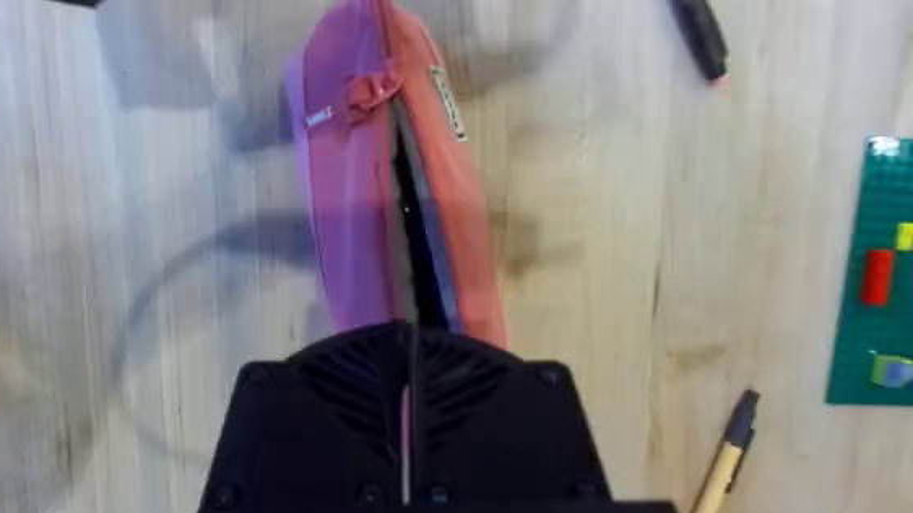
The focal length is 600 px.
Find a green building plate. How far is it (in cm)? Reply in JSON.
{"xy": [853, 349], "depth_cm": 36.0}
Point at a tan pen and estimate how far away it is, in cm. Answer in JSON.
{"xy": [725, 471], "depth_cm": 35.8}
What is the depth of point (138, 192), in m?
0.313
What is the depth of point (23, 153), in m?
0.305
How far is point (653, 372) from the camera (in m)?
0.354
